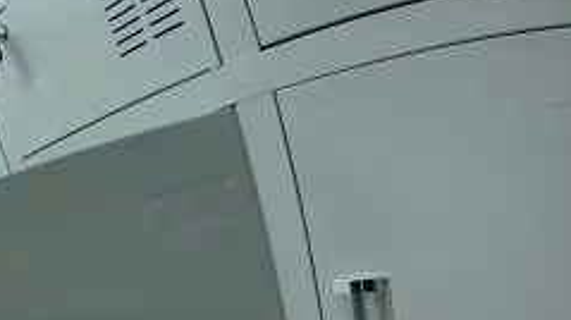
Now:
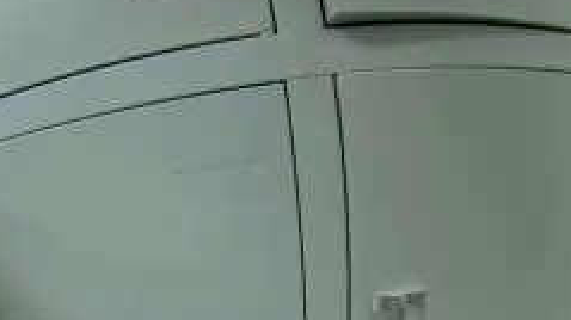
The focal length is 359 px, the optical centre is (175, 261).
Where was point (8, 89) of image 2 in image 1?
[362, 11]
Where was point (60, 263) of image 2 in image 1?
[423, 205]
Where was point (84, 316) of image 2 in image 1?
[441, 264]
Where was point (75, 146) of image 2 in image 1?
[450, 74]
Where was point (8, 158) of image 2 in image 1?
[365, 88]
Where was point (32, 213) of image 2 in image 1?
[393, 149]
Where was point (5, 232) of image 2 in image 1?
[357, 172]
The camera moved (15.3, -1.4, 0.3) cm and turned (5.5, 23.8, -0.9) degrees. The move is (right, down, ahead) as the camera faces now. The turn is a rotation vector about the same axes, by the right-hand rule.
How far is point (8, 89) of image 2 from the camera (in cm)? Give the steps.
In image 1: (362, 11)
Lens distortion: too large to triangulate
Depth ≈ 23.3 cm
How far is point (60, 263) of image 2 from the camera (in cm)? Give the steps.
In image 1: (423, 205)
Lens distortion: too large to triangulate
Depth ≈ 26.5 cm
